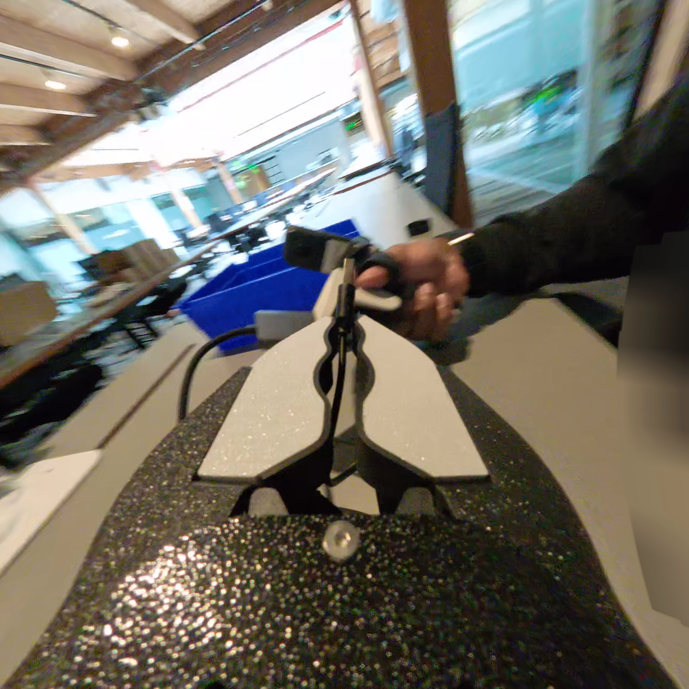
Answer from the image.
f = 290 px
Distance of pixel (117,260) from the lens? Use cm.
Maybe 230.3 cm.
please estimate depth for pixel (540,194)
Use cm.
I'd estimate 294.4 cm.
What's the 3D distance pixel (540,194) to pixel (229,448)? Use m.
Around 3.844 m, point to point.
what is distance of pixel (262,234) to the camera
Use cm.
463.1 cm from the camera.
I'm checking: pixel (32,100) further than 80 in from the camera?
Yes.
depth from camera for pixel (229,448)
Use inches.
Looks like 2.7 in.
